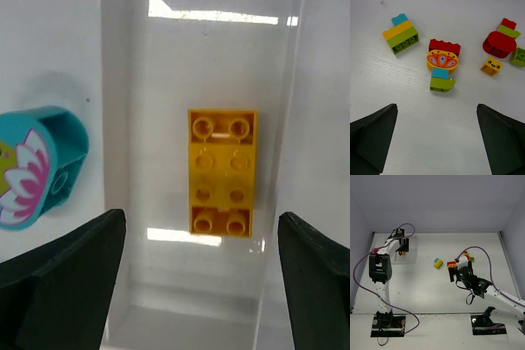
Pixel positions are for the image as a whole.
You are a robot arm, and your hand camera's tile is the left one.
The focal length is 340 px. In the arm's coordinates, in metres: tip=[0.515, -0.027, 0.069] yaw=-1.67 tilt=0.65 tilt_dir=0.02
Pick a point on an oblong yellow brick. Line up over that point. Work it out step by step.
Oblong yellow brick: pixel (223, 175)
Going straight down, the gripper lands at: (203, 205)
Gap right in the picture ≈ 0.009 m
Gap up in the picture ≈ 0.016 m
Picture right, in the arm's axes = (cos(yaw), sin(yaw)) = (cos(-1.67), sin(-1.67)) = (-0.099, -0.995)
Picture up, in the arm's axes = (-sin(yaw), cos(yaw)) = (0.995, -0.099)
Move = gap right × picture right + gap up × picture up = 0.009 × (-0.099, -0.995) + 0.016 × (0.995, -0.099) = (0.015, -0.011) m
Target = tip + move = (0.515, -0.027) + (0.015, -0.011) = (0.530, -0.038) m
Length of the move = √(0.015² + (-0.011)²) = 0.019 m
Lined up before moving (within 0.02 m)? 0.019 < 0.02, so yes
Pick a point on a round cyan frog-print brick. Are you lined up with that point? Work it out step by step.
Round cyan frog-print brick: pixel (23, 167)
Going straight down, the gripper lands at: (203, 205)
Gap right in the picture ≈ -0.084 m
Gap up in the picture ≈ 0.019 m
Picture right, in the arm's axes = (cos(yaw), sin(yaw)) = (cos(-1.67), sin(-1.67)) = (-0.099, -0.995)
Picture up, in the arm's axes = (-sin(yaw), cos(yaw)) = (0.995, -0.099)
Move = gap right × picture right + gap up × picture up = -0.084 × (-0.099, -0.995) + 0.019 × (0.995, -0.099) = (0.027, 0.082) m
Target = tip + move = (0.515, -0.027) + (0.027, 0.082) = (0.542, 0.055) m
Length of the move = √(0.027² + 0.082²) = 0.086 m
Lined up (within 0.02 m)? 0.086 ≥ 0.02, so no
